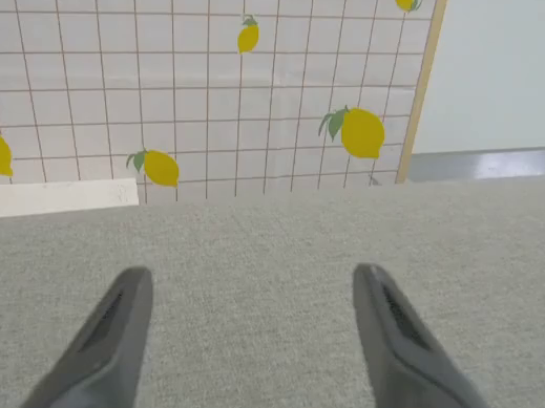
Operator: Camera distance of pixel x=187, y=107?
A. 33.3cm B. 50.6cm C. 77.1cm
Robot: C
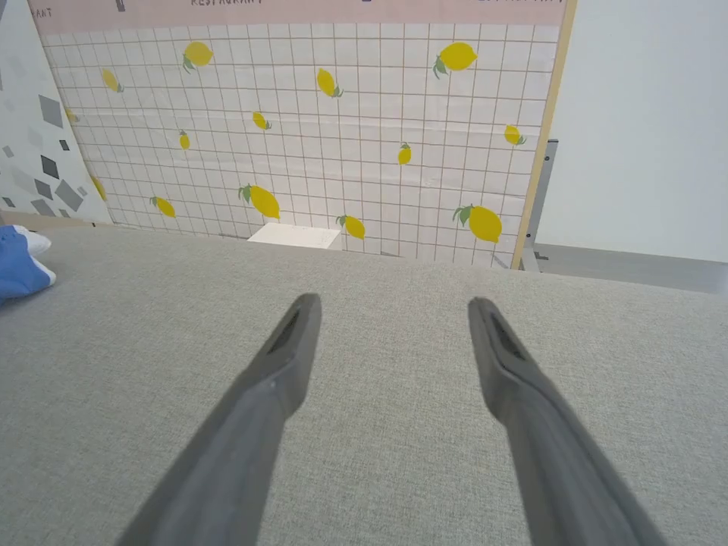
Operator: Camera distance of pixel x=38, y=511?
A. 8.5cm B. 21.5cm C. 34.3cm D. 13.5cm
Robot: B
